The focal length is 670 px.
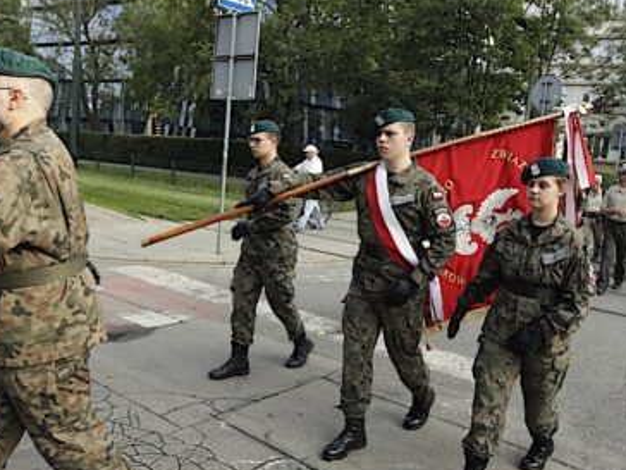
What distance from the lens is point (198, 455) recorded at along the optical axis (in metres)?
3.73

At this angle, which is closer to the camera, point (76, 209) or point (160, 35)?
point (76, 209)

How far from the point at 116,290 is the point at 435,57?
1726 centimetres

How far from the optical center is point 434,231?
12.2 ft

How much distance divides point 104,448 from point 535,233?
7.56 ft

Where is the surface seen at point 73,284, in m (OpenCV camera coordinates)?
(-0.91, 0.19, 2.60)

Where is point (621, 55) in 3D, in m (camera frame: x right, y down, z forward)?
(10.71, -6.18, 23.14)

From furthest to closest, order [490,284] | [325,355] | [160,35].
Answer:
[160,35] > [325,355] > [490,284]

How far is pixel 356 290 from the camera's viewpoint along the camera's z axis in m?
3.93

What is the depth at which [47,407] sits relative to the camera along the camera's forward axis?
99.3 inches

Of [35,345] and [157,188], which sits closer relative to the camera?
[35,345]

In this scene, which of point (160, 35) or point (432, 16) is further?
point (160, 35)

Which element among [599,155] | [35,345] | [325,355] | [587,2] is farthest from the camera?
[599,155]

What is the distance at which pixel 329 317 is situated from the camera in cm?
728

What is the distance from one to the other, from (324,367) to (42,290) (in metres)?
3.29

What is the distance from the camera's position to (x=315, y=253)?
38.7ft

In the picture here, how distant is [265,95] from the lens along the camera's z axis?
88.4 ft

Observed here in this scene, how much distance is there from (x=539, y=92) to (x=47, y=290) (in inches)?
415

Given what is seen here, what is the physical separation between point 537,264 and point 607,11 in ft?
67.7

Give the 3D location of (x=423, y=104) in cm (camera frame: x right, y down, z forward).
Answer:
(380, -443, 2301)

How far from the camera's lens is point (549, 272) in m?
3.36

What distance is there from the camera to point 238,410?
4.42 m

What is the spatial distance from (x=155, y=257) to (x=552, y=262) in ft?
24.6
